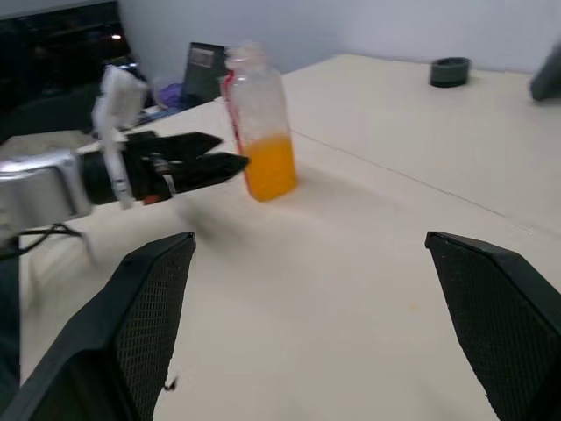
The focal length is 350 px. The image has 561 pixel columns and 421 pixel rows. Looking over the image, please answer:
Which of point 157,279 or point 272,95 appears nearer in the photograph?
point 157,279

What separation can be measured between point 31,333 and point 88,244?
10.9 centimetres

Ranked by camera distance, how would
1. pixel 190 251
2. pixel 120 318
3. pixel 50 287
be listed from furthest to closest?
pixel 50 287, pixel 190 251, pixel 120 318

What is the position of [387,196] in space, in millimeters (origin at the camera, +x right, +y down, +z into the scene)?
(118, -15, 364)

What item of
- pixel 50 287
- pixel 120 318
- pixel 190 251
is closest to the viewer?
pixel 120 318

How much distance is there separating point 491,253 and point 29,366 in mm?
322

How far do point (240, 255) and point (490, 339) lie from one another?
0.261 m

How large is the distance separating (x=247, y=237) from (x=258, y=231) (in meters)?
0.013

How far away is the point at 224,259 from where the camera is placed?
319 millimetres

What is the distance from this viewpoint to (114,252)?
1.164 ft

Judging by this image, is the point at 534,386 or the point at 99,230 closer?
the point at 534,386

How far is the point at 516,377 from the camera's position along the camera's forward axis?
6.5 cm

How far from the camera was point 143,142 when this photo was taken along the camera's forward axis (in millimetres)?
307

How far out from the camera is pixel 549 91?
1.531ft

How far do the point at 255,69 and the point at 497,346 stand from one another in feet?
1.061

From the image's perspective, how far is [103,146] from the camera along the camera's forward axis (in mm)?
293

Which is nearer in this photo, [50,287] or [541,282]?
[541,282]

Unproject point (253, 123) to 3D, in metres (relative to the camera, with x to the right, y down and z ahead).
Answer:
(-0.022, -0.087, 0.343)

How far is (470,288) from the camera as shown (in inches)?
3.17

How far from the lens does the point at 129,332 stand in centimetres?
6.0

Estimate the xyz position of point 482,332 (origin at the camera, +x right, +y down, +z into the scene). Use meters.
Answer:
(0.046, 0.027, 0.075)

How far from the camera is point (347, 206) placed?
0.362 m

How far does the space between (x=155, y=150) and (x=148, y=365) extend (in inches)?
10.60
